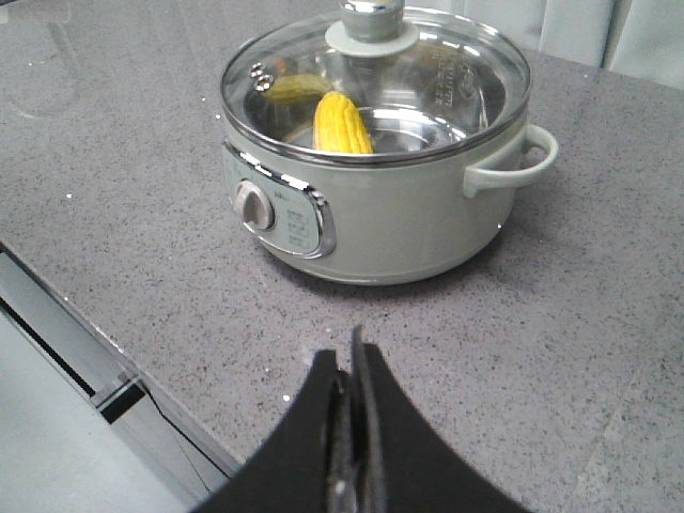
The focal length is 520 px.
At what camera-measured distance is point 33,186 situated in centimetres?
56.5

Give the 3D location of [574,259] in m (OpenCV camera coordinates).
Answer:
(0.200, 0.013, 0.448)

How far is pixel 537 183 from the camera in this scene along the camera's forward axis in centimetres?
52.3

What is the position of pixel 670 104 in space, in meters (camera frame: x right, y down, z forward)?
(0.381, -0.160, 0.608)

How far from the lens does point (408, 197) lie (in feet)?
1.146

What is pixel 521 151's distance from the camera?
14.82 inches

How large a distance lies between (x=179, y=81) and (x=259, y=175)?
0.415 meters

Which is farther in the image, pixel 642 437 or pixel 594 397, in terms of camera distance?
pixel 594 397

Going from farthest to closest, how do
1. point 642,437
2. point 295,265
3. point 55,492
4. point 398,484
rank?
point 55,492 > point 295,265 > point 642,437 > point 398,484

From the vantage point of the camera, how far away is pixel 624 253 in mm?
450

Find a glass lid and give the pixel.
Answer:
[374,80]

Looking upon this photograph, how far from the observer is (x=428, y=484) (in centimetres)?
6.6

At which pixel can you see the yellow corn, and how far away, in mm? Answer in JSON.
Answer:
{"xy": [340, 124], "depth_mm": 448}

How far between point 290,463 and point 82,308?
0.422 meters

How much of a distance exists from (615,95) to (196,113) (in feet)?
1.654

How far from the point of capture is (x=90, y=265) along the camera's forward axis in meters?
0.475

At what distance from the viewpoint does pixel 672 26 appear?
60.4cm

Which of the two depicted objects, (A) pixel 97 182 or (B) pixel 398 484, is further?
(A) pixel 97 182

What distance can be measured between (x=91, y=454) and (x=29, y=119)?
0.710 metres
